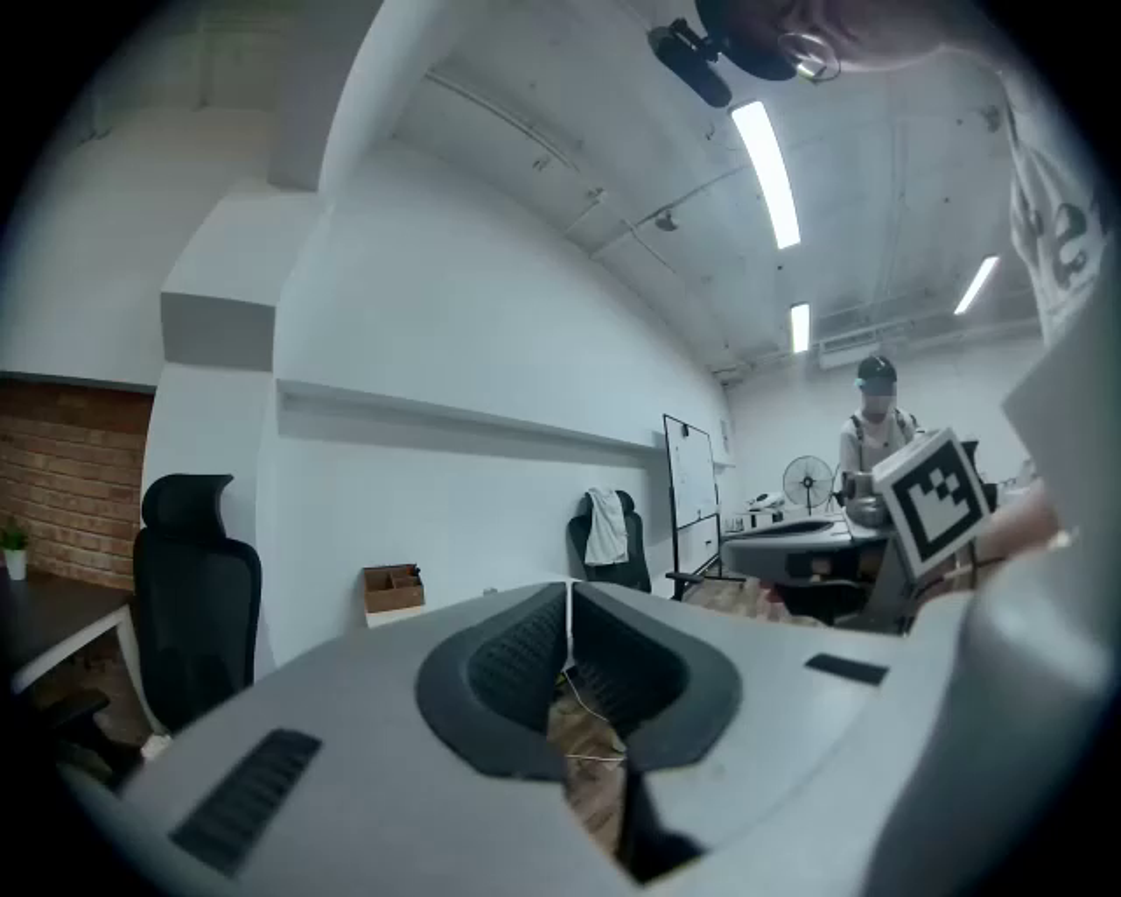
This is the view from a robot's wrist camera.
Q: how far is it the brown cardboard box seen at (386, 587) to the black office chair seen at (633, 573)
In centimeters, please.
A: 133.0 cm
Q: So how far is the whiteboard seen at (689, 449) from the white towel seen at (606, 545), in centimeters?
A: 140.7 cm
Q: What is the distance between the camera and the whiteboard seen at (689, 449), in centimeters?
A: 236.6 cm
